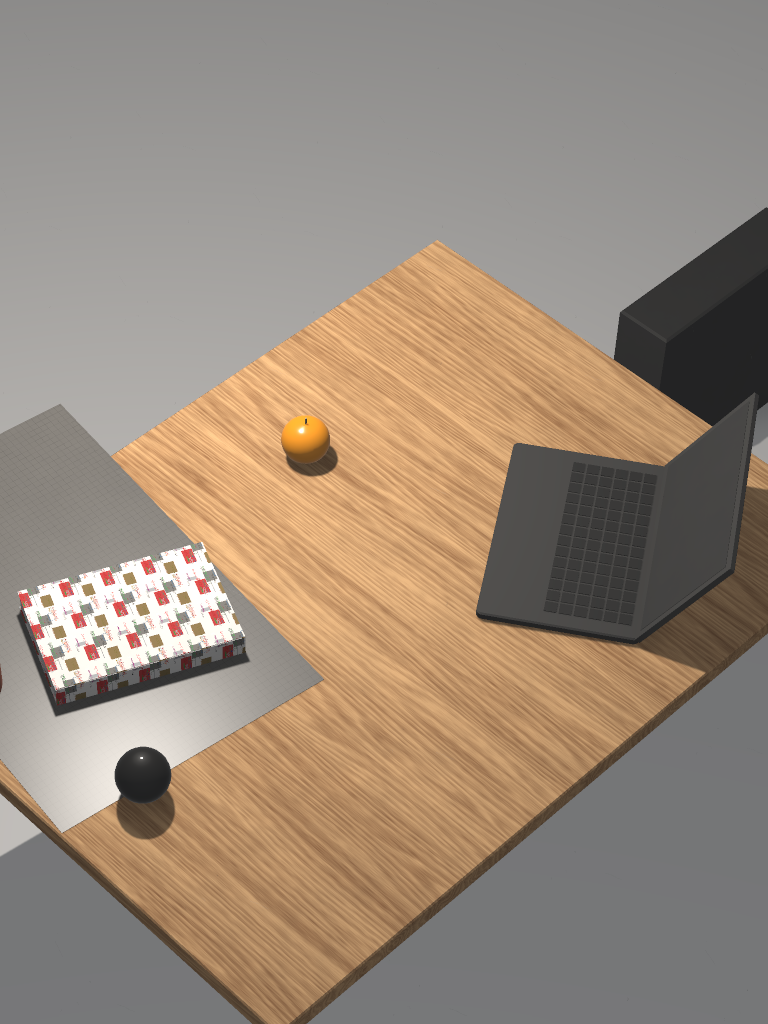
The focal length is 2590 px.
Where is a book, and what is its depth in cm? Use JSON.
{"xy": [130, 623], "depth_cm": 320.5}
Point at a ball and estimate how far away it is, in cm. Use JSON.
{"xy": [142, 775], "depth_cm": 301.4}
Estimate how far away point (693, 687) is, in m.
3.211
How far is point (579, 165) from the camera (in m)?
5.216
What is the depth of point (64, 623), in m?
3.202
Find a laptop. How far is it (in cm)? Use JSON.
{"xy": [617, 534], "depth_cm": 335.4}
